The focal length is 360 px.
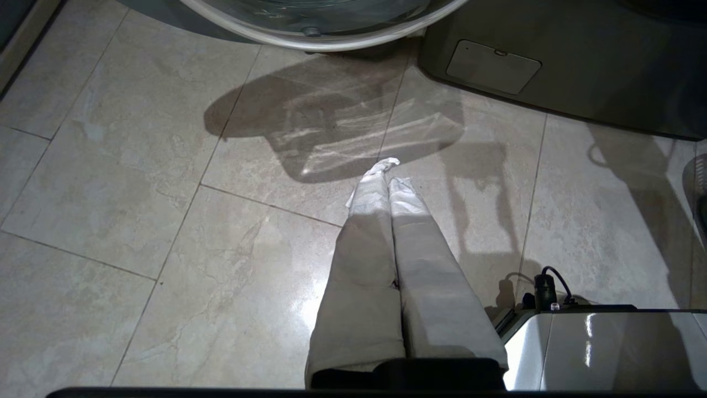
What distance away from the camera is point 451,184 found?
75.0 cm

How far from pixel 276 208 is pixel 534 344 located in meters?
0.503

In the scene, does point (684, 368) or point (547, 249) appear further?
point (547, 249)

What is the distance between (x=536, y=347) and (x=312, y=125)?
1.893ft

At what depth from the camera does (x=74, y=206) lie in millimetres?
714

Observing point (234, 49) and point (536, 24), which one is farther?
point (234, 49)

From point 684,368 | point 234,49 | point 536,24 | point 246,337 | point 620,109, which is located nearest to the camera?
point 684,368

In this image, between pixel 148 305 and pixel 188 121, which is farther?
pixel 188 121

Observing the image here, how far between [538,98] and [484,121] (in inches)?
4.68

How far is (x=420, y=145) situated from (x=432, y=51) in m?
0.191

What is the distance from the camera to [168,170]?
0.739m

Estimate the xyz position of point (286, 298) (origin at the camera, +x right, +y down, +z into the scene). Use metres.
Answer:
(-0.128, 0.180, 0.680)

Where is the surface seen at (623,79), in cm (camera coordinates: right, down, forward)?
(49.5, -22.8, 65.0)

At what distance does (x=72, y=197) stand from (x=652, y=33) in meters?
1.075

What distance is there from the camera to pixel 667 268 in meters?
0.716

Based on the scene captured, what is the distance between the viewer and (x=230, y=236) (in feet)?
2.320

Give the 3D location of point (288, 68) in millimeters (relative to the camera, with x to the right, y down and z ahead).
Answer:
(-148, -305, 811)

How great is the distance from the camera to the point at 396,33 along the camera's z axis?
341 millimetres

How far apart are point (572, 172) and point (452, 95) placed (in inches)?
12.16

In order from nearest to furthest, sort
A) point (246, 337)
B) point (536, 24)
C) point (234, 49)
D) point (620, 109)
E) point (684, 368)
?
point (684, 368)
point (536, 24)
point (246, 337)
point (620, 109)
point (234, 49)

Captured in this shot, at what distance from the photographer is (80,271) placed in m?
0.682

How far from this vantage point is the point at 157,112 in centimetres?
77.2

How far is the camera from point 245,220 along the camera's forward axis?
71.7 cm
